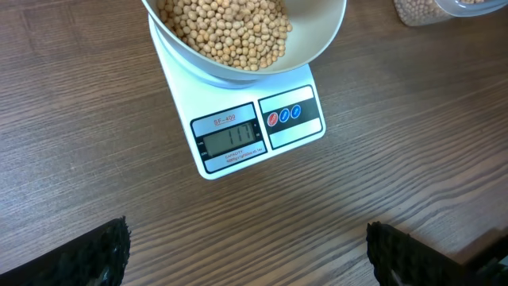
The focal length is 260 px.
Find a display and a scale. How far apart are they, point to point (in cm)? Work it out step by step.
Display: pixel (233, 137), depth ≈ 26.1 cm
Scale: pixel (249, 119), depth ≈ 26.4 cm
Gap across the image ≈ 2.5 cm
Depth gap = 26.4 - 26.1 = 0.3 cm
Straight-line distance = √(gap across the image² + depth gap²) = √(2.5² + 0.3²) = 2.5 cm
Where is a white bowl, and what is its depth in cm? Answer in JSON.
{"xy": [316, 15], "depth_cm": 23.4}
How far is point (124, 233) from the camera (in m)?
0.093
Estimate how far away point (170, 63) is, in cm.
24.0
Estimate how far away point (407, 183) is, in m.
0.343
